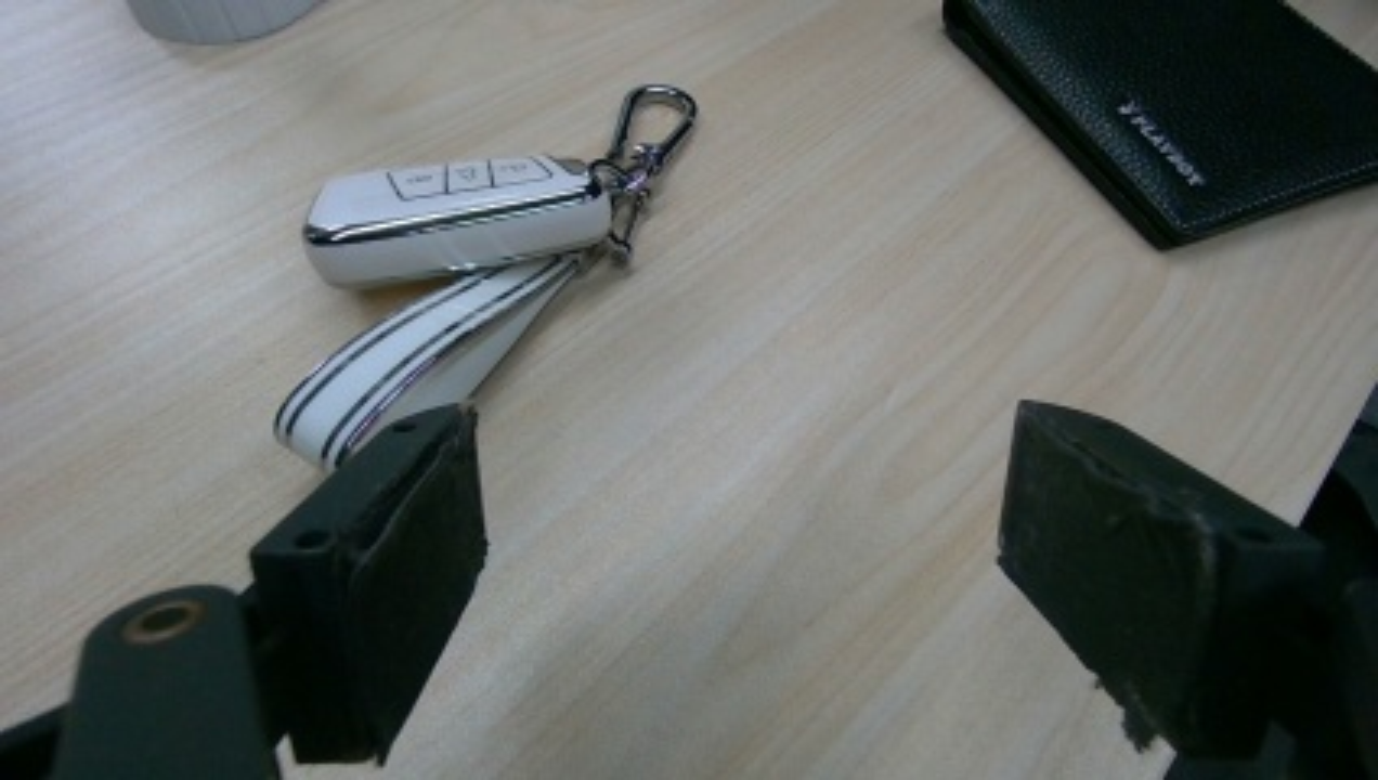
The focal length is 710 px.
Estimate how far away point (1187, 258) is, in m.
0.189
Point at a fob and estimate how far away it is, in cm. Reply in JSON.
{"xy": [433, 219], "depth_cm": 15.2}
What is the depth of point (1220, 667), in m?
0.063
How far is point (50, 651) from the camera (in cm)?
12.5
